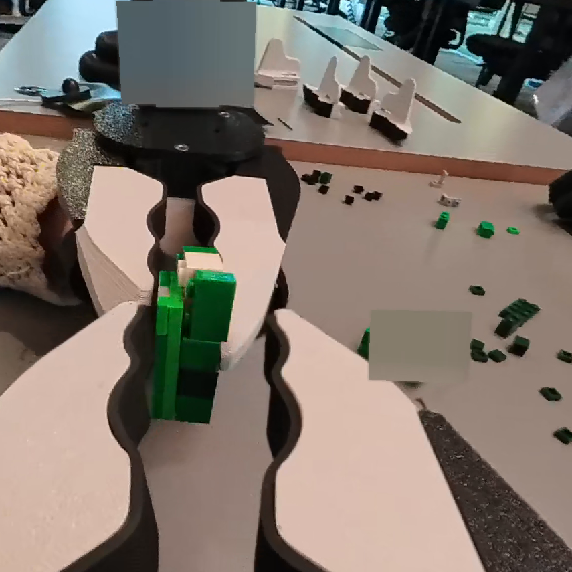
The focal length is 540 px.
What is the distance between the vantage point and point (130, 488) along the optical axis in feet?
0.237

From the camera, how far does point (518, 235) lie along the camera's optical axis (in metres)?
0.526

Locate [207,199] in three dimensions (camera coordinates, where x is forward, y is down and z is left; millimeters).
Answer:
(200, -30, 30)

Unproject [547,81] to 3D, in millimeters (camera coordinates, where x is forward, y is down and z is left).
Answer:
(3408, -1091, -1397)

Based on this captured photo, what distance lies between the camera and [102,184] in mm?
195

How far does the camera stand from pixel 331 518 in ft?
0.237

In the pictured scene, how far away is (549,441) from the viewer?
0.947 feet

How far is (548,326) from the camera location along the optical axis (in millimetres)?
395

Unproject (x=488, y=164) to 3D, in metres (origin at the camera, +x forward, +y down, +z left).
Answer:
(0.647, -0.125, -0.211)

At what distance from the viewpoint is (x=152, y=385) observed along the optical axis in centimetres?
13.4

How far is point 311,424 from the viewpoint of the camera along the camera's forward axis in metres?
0.090

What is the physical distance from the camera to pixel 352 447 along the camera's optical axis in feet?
0.282
